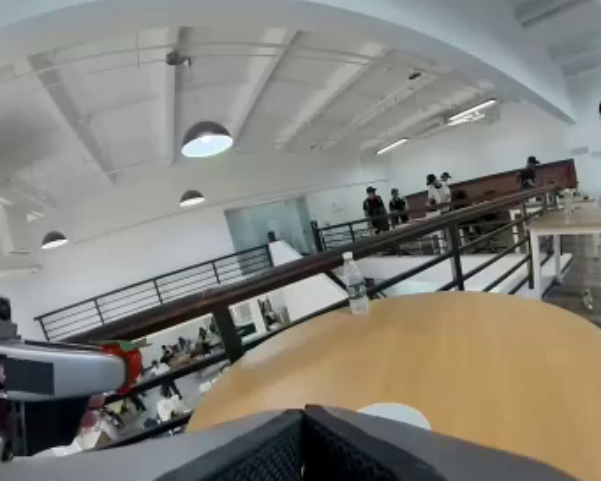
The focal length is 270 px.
(1) Depth of point [381, 59] from the viewer? No need to be exact. Spell it out.
Solution: Eleven feet.
(2) From where the camera stands, is point [457, 131] or point [96, 83] closer?
Solution: Point [96, 83].
(3) As seen in the photo, which lies farther from the camera: point [376, 381] or point [210, 474]?
Solution: Point [376, 381].
(4) Identify whichever of point [485, 372] and point [103, 177] lies farther from the camera.
Solution: Point [103, 177].
(5) How far are point [381, 59] and point [210, 474] from each other? No need to be exact. Spell it out.
Solution: Fifteen feet.
(6) Quick check: how far is point [96, 83] from point [485, 372]? No need to be exact. Spell it out.
Solution: Fourteen feet.
